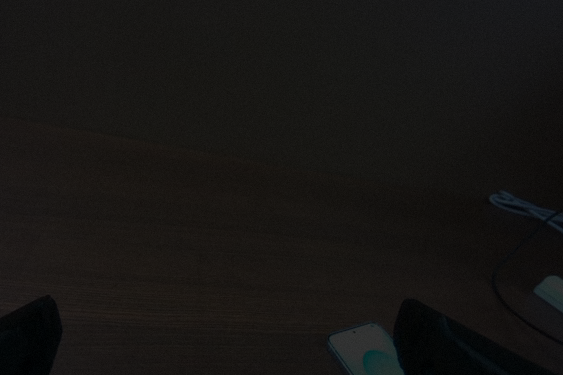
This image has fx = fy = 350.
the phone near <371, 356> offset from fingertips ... 13 cm right, 20 cm down and 15 cm forward
